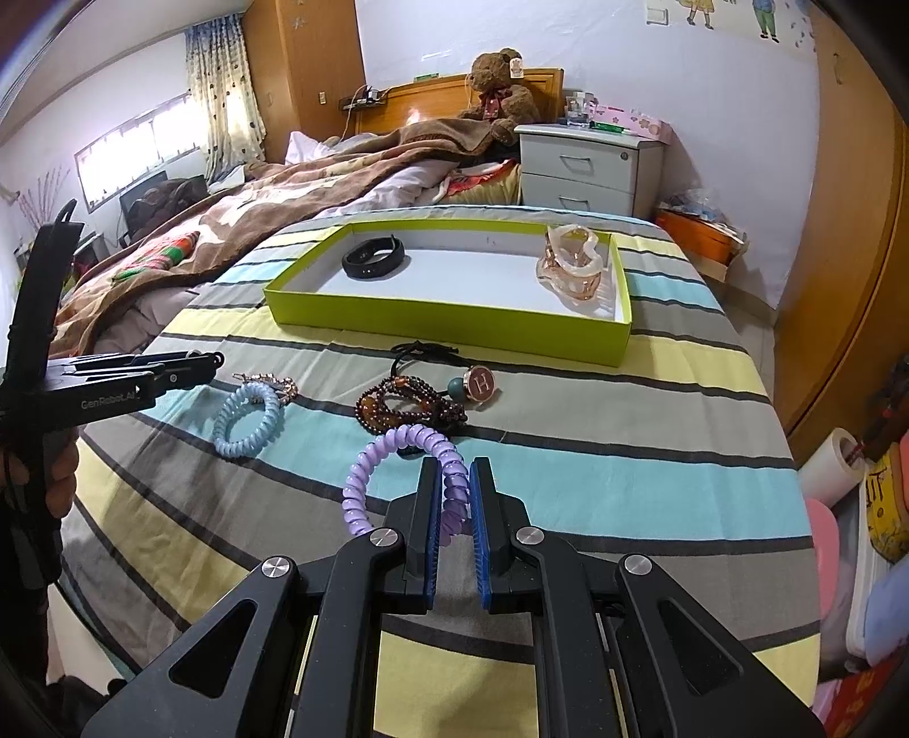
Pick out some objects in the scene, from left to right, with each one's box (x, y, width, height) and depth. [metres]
1. brown blanket: [51, 119, 441, 238], 0.814 m
2. light blue spiral hair tie: [214, 381, 66, 78], 0.179 m
3. green and white box: [265, 218, 367, 148], 0.283 m
4. black bracelet: [341, 235, 64, 45], 0.321 m
5. brown beaded bracelet: [355, 376, 112, 59], 0.178 m
6. black bracelet: [390, 340, 106, 64], 0.189 m
7. brown teddy bear: [459, 48, 81, 97], 0.920 m
8. white nightstand: [515, 124, 149, 95], 0.875 m
9. pink tissue box: [588, 104, 84, 40], 0.829 m
10. orange storage box: [656, 210, 79, 56], 0.894 m

